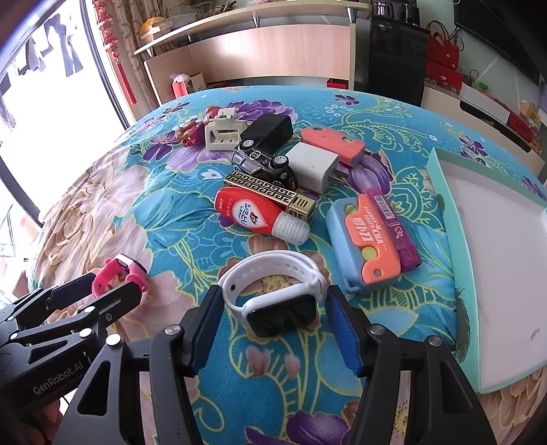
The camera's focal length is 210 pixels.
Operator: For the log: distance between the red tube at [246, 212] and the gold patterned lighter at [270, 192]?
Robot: approx 2.5 cm
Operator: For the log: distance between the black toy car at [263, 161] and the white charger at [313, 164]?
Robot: approx 4.2 cm
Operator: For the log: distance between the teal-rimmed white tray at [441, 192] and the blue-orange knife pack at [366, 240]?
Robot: approx 10.5 cm
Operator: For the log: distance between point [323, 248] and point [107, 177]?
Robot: approx 33.2 cm
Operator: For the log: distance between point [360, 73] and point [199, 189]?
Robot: approx 145.9 cm
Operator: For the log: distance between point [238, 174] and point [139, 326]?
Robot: approx 14.9 cm
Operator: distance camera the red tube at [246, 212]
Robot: Somewhere near 15.0 cm.
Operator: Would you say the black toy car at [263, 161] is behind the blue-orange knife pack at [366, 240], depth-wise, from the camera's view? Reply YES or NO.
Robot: YES
